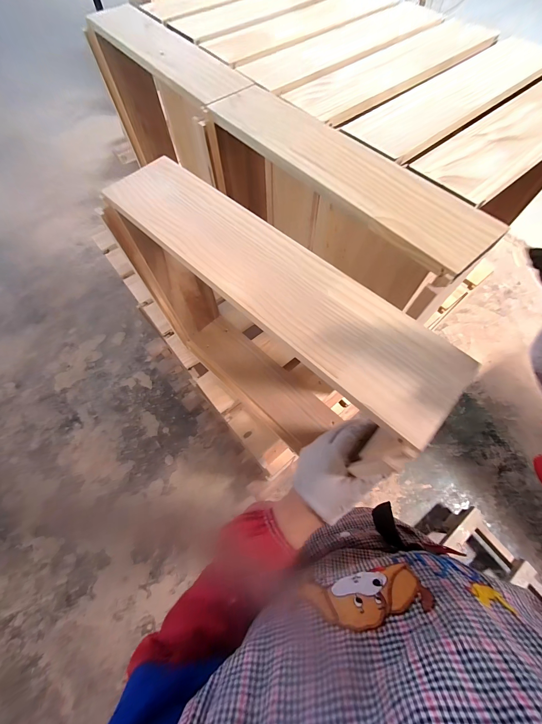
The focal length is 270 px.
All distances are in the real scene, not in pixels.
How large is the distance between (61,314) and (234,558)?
1880mm

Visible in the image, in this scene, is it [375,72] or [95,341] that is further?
[95,341]

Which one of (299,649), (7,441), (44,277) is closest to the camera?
(299,649)

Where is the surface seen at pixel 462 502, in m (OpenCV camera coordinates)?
(0.855, 0.625, 1.214)

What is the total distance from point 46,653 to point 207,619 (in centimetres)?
138.0

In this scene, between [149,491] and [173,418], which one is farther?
[173,418]

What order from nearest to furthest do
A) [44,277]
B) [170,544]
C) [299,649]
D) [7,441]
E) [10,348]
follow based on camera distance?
[299,649] → [170,544] → [7,441] → [10,348] → [44,277]

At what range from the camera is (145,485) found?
128.7cm

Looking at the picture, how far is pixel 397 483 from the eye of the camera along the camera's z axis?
4.076 ft

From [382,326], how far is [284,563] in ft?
0.880

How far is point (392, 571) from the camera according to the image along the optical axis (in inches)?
10.09

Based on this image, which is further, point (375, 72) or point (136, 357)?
point (136, 357)

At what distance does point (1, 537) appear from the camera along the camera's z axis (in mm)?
1185

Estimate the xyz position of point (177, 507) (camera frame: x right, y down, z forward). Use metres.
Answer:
(-0.432, 0.676, 1.265)

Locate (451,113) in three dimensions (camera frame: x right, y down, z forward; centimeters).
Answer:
(25.4, -34.8, 38.3)

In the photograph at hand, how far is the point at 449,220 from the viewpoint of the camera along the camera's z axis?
300mm

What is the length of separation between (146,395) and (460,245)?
57.78 inches

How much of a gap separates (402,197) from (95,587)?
65.78 inches

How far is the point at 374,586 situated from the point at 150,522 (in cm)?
127.7

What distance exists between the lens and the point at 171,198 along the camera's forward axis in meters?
0.322

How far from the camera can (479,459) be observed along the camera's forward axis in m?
1.290

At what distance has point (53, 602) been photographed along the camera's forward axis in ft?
3.590

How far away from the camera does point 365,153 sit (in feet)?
1.152
